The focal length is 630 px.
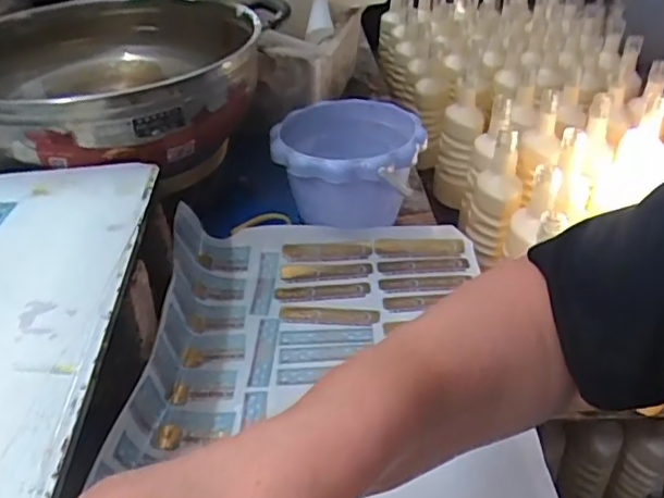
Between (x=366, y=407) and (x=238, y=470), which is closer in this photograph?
(x=238, y=470)

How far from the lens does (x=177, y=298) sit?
21.67 inches

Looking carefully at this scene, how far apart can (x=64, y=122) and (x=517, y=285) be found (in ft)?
1.29

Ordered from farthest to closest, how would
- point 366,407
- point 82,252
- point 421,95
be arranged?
point 421,95, point 82,252, point 366,407

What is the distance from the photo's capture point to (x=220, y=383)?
0.52 m

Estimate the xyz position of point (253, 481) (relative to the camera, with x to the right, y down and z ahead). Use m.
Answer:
(-0.026, 0.076, 0.205)

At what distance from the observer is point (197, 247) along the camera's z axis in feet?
2.09

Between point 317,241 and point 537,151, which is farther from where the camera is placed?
point 537,151

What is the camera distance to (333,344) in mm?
552

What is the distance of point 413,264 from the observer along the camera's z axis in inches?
25.21

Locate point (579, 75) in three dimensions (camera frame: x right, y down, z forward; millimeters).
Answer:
(455, -319, 1158)

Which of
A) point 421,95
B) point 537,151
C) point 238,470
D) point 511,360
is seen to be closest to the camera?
point 238,470

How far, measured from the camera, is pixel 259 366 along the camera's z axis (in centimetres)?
53.5

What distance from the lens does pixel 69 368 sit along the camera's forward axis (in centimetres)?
36.4

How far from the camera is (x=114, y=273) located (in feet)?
1.41

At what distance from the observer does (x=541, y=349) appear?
0.33 metres

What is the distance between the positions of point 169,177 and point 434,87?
788mm

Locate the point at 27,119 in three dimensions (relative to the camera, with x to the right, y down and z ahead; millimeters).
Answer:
(-255, -109, 528)

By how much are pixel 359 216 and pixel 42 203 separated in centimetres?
31.1

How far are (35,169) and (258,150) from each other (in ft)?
0.94

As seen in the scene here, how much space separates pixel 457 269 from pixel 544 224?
13.6cm

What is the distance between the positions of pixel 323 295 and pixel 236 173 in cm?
23.7

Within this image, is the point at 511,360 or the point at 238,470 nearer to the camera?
the point at 238,470
